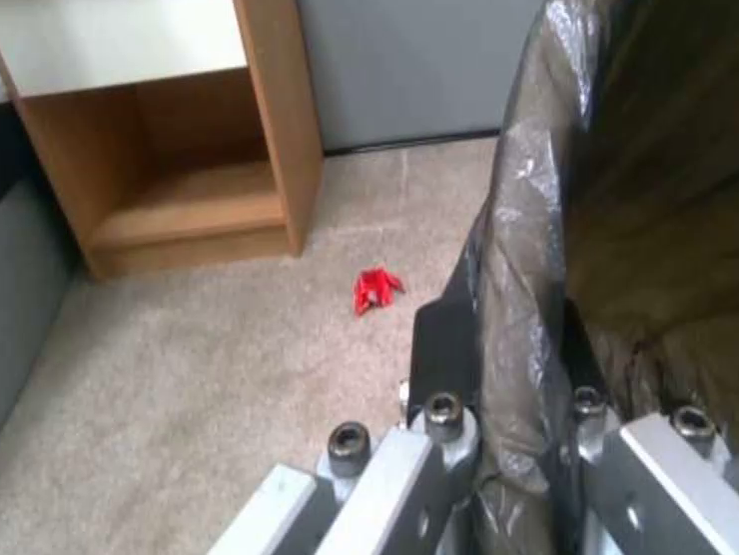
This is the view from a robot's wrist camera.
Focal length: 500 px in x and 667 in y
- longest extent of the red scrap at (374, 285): 0.082 m
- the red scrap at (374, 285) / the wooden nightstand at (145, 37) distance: 0.454 m
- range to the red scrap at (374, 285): 0.848 m
